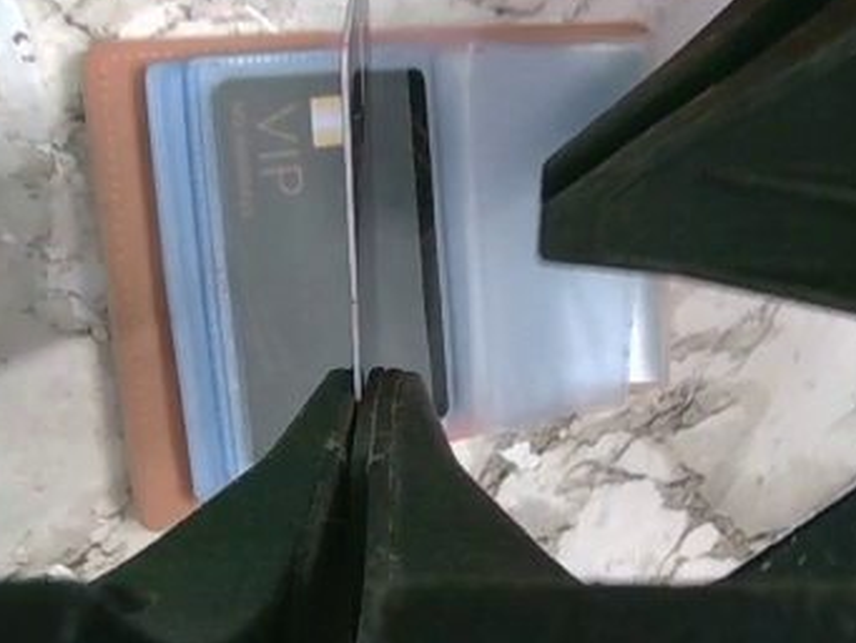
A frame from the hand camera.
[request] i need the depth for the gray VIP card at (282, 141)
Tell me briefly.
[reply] Estimated at 23.8 centimetres.
